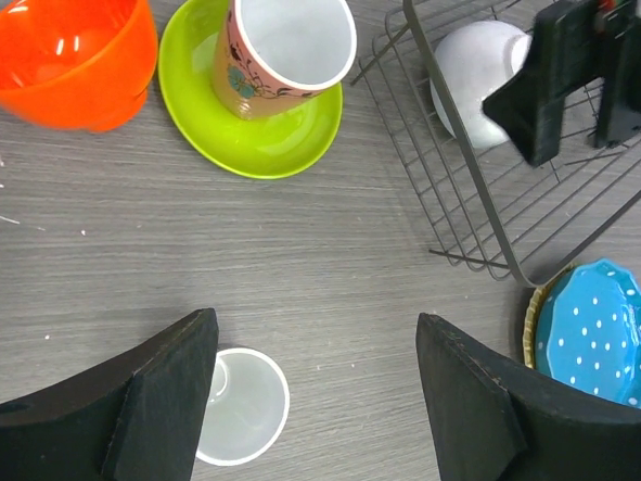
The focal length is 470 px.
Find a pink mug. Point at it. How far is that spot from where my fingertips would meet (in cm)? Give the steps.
Where the fingertips would meet: at (313, 319), depth ~ 14.9 cm
Pink mug: at (286, 38), depth ~ 32.6 cm
Ahead = object depth - fingertip depth = 32.6 - 14.9 = 17.7 cm
Right of the fingertips ~ -2.2 cm
Down from the fingertips ~ -17.4 cm
Distance = sqrt(ahead**2 + right**2 + down**2) = sqrt(17.7**2 + (-2.2)**2 + (-17.4)**2) = 24.9 cm
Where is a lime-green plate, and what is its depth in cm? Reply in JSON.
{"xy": [267, 147], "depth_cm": 38.2}
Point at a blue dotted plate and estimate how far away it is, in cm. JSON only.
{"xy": [595, 333], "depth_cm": 52.8}
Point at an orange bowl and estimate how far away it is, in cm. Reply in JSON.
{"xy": [50, 43], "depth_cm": 29.3}
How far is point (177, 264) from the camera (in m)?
0.349
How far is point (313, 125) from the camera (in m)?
0.399
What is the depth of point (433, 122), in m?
0.471
